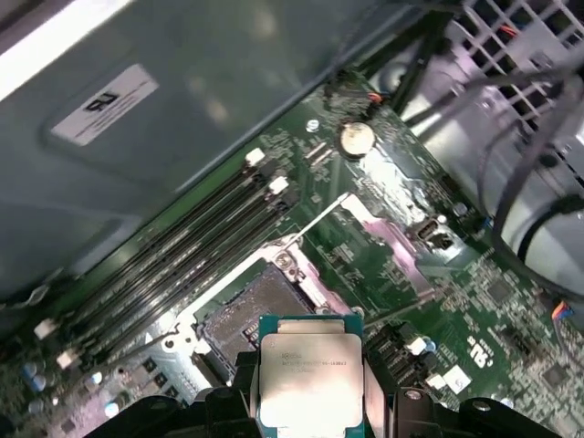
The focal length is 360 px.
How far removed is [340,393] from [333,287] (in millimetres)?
71

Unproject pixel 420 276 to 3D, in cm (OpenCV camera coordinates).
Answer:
(7.6, 3.1, 21.2)

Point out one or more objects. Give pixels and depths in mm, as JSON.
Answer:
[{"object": "cpu", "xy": [309, 372], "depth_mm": 150}, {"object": "case wall", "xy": [246, 82], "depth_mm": 155}, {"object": "green circuit board", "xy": [497, 302], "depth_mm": 212}, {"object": "white sticker", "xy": [101, 102], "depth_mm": 102}]

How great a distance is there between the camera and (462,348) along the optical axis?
21.0 cm

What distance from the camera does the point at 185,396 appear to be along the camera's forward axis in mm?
207

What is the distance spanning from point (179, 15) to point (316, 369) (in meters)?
0.134

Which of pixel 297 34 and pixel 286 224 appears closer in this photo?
pixel 297 34

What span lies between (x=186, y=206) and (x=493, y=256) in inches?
7.23

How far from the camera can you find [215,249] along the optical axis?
211 mm

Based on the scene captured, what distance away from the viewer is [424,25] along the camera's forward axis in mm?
233

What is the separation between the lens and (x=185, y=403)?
0.206m

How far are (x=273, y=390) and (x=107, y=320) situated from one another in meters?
0.115

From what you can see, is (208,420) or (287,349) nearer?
(208,420)

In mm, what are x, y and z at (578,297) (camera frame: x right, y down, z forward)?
(161, 42, 200)

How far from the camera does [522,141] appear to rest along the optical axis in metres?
0.230

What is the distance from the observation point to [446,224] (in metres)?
0.215

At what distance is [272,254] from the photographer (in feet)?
0.690

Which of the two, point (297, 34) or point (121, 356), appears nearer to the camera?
point (297, 34)
